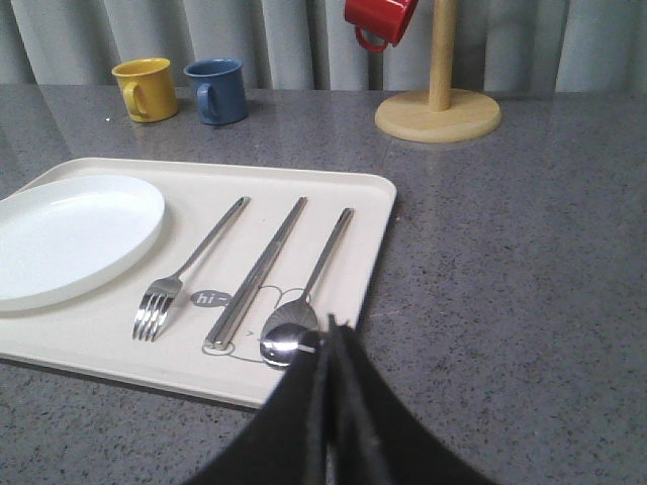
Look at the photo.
> Depth-wise, which is further back, the point at (493, 356) or the point at (335, 303)?
The point at (335, 303)
> Is it the point at (430, 249) or the point at (568, 402) that's closer to the camera?
The point at (568, 402)
> Estimate the depth separation of the point at (31, 75) relative to the point at (585, 337).
59.3 cm
> What's the z-distance of the point at (556, 22) from the camera?
62.2 cm
